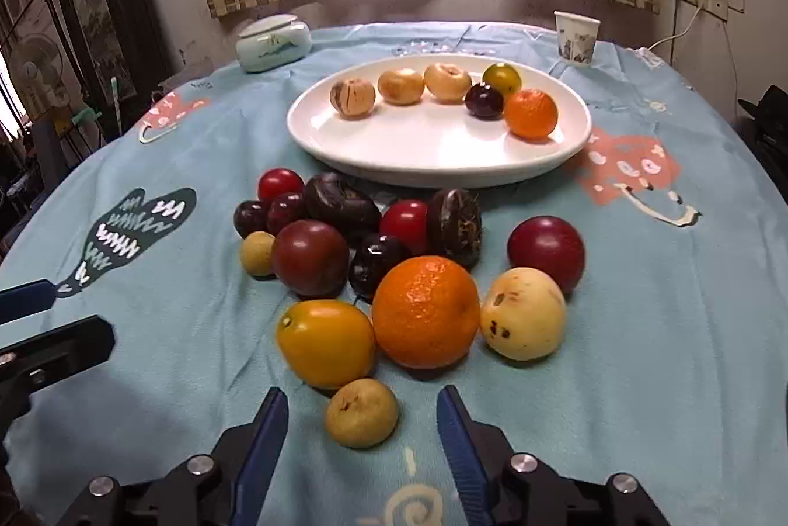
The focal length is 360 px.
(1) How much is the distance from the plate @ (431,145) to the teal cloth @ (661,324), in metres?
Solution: approximately 0.205 metres
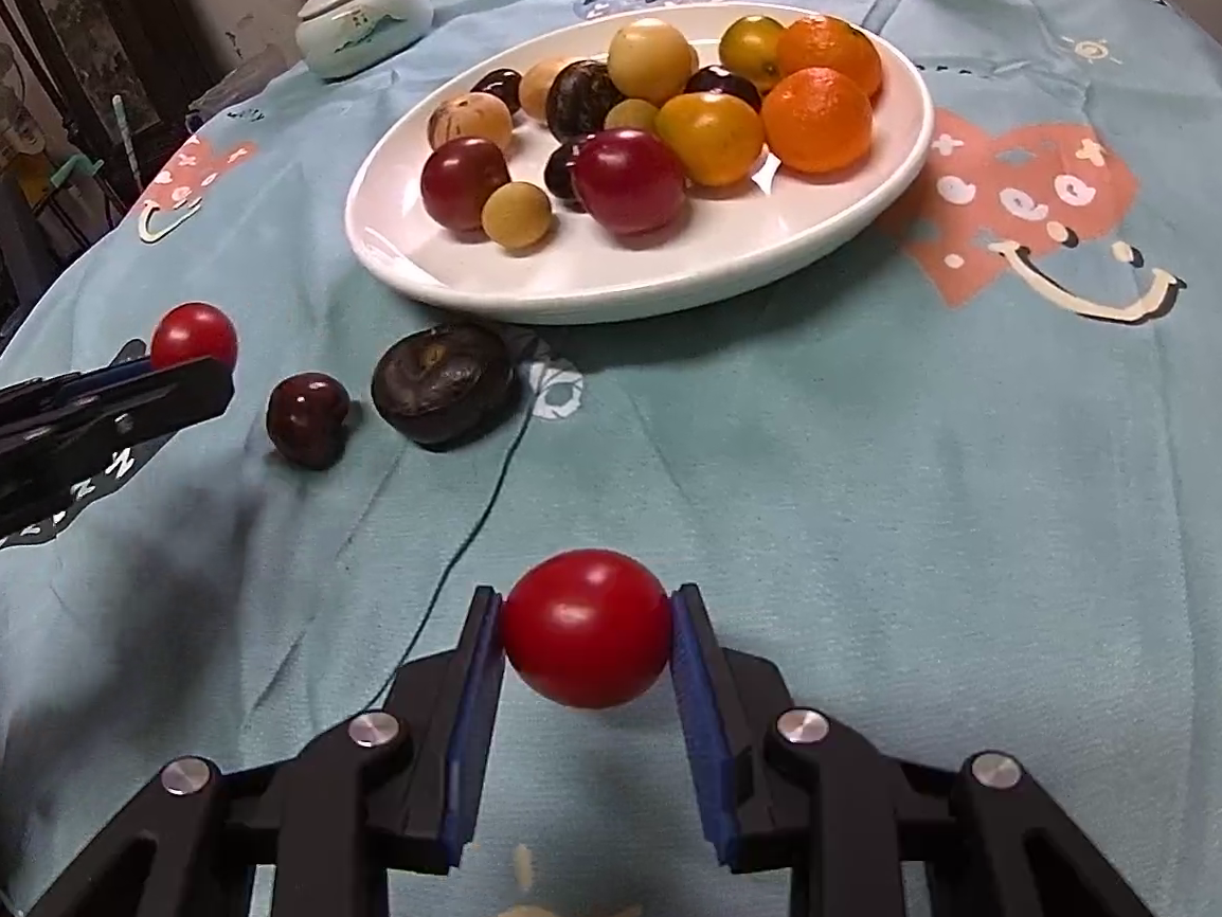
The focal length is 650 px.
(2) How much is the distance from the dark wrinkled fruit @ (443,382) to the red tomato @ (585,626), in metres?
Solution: approximately 0.109 metres
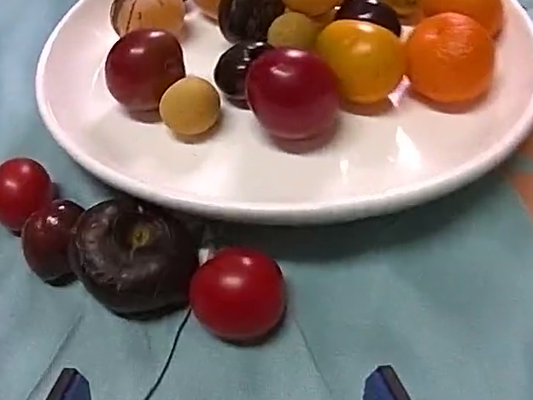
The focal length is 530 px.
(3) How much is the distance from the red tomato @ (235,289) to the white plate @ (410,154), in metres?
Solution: approximately 0.103 metres
